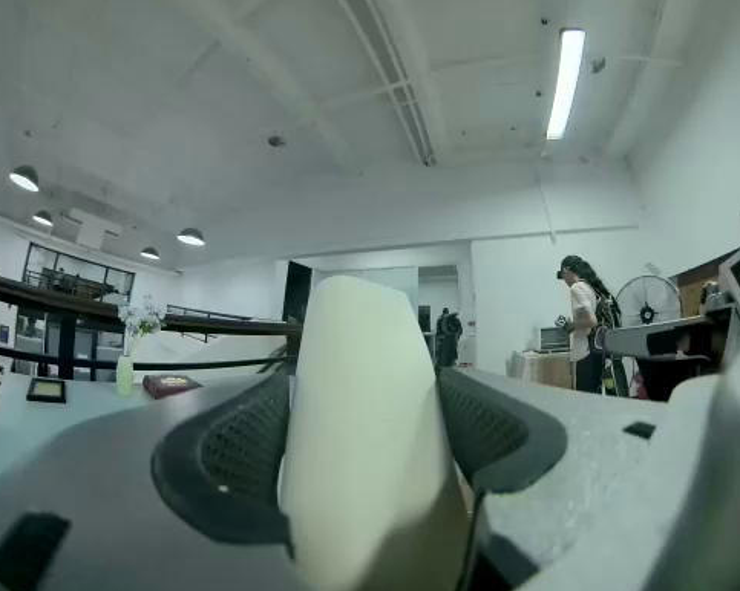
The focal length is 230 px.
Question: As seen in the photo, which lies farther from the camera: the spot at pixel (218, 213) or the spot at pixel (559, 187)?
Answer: The spot at pixel (218, 213) lies farther out.

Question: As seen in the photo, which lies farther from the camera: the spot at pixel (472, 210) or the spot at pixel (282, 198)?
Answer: The spot at pixel (282, 198) lies farther out.

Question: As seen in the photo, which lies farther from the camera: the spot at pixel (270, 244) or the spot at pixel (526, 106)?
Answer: The spot at pixel (270, 244) lies farther out.

